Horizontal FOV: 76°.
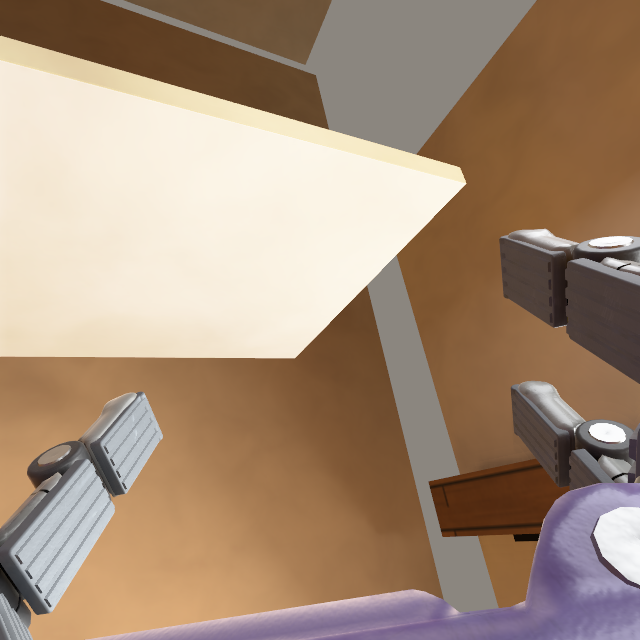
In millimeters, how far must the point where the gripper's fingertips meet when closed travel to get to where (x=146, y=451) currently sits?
66

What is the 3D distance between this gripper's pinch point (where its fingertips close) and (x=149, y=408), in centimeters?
6.4

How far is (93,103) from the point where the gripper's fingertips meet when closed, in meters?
0.364

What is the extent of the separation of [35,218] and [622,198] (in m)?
1.985

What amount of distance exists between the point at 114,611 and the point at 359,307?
2328mm

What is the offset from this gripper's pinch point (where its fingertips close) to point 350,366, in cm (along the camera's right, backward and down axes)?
(21.8, -277.7, 31.3)

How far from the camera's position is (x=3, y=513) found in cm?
178.8

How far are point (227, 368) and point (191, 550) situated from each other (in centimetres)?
98.5

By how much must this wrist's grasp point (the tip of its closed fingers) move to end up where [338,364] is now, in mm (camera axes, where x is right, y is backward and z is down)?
(130, -2741, 295)

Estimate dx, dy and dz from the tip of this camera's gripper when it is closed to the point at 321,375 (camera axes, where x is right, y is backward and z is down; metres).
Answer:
(0.009, -2.642, 0.359)

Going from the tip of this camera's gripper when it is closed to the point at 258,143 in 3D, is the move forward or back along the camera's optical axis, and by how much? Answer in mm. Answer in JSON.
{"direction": "forward", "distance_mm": 281}

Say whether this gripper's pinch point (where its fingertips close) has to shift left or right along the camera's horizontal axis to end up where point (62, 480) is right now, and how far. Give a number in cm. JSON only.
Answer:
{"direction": "left", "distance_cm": 6.8}

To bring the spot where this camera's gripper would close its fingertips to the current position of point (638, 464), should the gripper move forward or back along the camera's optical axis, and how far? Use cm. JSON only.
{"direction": "back", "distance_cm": 10.2}

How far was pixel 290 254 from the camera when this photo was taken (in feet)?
2.024

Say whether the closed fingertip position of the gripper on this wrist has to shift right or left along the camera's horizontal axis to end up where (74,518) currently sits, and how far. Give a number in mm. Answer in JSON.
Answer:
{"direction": "left", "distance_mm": 64}

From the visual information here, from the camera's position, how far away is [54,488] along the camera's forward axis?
0.339ft

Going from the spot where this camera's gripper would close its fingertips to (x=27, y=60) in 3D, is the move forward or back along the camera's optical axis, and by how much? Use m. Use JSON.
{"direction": "forward", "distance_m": 0.183}

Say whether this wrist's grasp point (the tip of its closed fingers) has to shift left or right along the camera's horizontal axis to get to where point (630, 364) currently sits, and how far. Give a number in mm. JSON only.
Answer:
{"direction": "right", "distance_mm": 59}

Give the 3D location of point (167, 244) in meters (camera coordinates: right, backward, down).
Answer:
(-0.206, -0.550, -0.102)

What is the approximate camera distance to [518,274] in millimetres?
120
